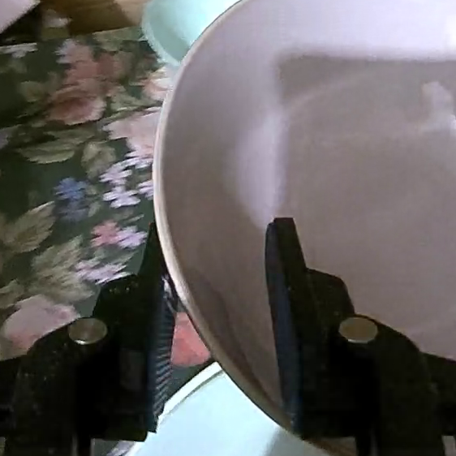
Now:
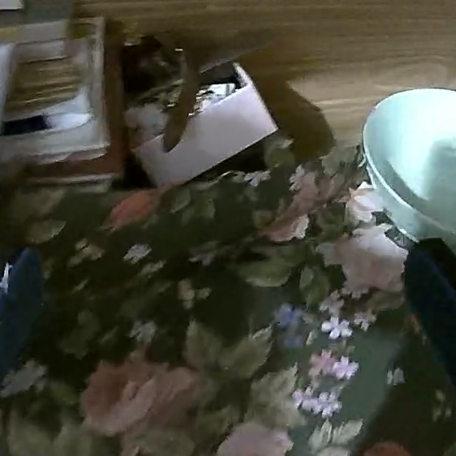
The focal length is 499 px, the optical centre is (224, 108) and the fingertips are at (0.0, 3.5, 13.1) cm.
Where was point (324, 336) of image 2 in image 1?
[107, 206]
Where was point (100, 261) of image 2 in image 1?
out of view
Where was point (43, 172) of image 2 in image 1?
out of view
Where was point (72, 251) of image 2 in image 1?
out of view
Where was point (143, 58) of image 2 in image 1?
out of view
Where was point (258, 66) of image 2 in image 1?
out of view
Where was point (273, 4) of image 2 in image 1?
out of view
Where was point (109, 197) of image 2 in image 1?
out of view
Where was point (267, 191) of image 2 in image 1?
[34, 63]
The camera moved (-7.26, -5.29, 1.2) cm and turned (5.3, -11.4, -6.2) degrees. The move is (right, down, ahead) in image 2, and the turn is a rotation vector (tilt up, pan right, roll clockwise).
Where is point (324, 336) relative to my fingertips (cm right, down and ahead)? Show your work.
Match in image 1: (107, 206)
Lens distortion: too large to triangulate
Depth by eye ≈ 24.9 cm
Right of the camera ≈ 5.5 cm
Down from the camera ≈ 12.5 cm
From the fingertips = (right, down, depth) - fingertips = (5.5, 12.5, 24.9) - (0.0, 3.5, 13.1) = (5.5, 9.0, 11.8) cm
Would the fingertips close on that exact spot? no
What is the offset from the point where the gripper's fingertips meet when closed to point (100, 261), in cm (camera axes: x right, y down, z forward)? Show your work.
Match in image 1: out of view, so can't triangulate
Depth by eye ≈ 21.1 cm
Right of the camera ≈ -5.6 cm
Down from the camera ≈ 6.9 cm
From the fingertips = (right, down, depth) - fingertips = (-5.6, 6.9, 21.1) - (0.0, 3.5, 13.1) = (-5.6, 3.4, 8.0) cm
Would the fingertips close on that exact spot? no
